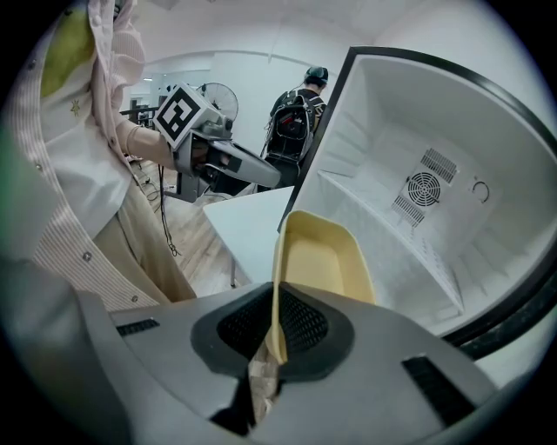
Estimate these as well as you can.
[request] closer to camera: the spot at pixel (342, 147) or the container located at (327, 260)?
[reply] the container located at (327, 260)
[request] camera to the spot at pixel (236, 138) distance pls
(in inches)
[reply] 82.5 inches
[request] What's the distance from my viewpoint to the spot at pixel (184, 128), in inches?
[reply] 4.5 inches
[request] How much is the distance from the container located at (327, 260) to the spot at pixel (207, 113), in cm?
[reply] 24.7 centimetres
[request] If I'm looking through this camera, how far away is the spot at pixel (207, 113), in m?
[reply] 0.121 metres
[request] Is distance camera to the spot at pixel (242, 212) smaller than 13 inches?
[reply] nope
